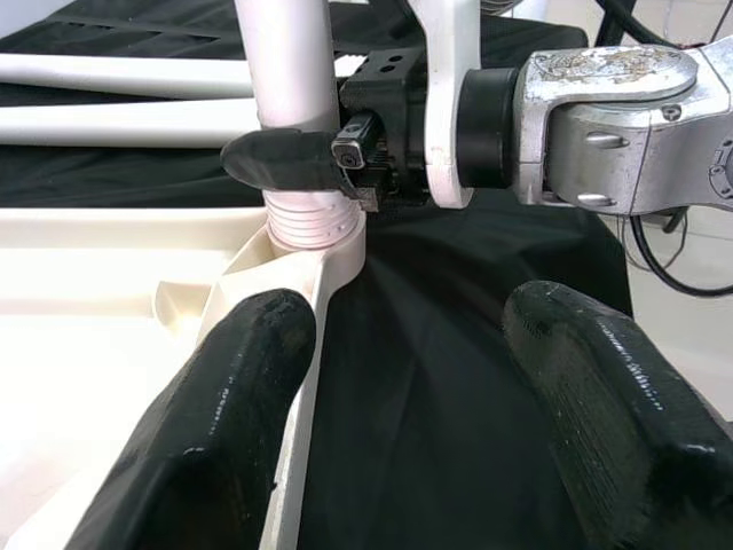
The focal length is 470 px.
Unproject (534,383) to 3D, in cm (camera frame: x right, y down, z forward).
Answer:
(3.2, 2.1, 9.2)

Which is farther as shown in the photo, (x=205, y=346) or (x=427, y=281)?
(x=427, y=281)

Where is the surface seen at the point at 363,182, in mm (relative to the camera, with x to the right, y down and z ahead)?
(-3, -37, 187)

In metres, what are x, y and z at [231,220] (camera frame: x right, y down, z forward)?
(-0.078, -0.030, 0.260)

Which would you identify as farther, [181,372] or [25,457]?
[25,457]

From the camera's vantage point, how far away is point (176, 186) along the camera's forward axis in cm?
32.7

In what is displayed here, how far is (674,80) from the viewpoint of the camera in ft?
0.466

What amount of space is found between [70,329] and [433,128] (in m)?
0.215

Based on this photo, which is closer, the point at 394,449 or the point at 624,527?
the point at 624,527

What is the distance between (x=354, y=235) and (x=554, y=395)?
174mm

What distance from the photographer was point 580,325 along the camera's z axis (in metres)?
0.074

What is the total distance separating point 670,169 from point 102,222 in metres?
0.277

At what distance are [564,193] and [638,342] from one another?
113 mm

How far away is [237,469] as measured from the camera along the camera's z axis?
61mm

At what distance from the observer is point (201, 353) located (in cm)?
7.5

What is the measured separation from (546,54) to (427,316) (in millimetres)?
135

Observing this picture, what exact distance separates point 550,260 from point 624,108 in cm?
13.4

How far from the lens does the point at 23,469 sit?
0.201 m

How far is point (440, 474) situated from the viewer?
0.197m

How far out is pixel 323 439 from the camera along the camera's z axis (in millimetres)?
210

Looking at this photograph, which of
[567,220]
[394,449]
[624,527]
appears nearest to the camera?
[624,527]

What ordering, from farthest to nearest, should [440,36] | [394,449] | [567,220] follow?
1. [567,220]
2. [394,449]
3. [440,36]

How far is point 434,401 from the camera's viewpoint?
0.218m
